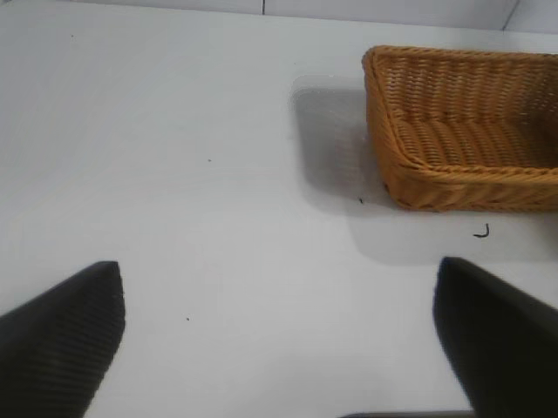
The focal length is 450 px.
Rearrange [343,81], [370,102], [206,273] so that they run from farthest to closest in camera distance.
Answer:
[343,81] > [370,102] > [206,273]

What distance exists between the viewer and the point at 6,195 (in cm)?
44.3

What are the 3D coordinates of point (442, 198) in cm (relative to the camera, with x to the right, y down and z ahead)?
(15.3, 0.0, 42.9)

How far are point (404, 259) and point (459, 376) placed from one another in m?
0.34

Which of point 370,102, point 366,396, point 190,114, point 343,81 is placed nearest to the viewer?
point 366,396

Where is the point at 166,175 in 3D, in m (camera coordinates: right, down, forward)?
(-0.125, -0.024, 0.476)

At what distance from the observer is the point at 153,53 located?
60.1 cm

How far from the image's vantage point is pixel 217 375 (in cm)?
36.2

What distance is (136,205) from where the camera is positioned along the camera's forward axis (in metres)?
0.45

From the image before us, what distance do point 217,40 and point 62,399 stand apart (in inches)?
23.68

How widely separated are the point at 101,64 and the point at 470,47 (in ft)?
1.80

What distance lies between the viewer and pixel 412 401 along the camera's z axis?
364 mm

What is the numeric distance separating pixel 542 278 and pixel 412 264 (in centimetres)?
13.2

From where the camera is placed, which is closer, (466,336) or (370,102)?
(466,336)

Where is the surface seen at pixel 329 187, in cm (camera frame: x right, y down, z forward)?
(5.0, -1.1, 48.8)

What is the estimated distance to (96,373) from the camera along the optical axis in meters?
0.11

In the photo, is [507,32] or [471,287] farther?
[507,32]

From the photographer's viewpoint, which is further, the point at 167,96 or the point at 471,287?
the point at 167,96

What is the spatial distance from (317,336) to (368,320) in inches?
1.94

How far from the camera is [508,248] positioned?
0.46 metres

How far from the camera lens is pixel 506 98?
55.4cm

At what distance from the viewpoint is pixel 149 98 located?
54.7cm

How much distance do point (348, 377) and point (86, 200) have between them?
11.85 inches
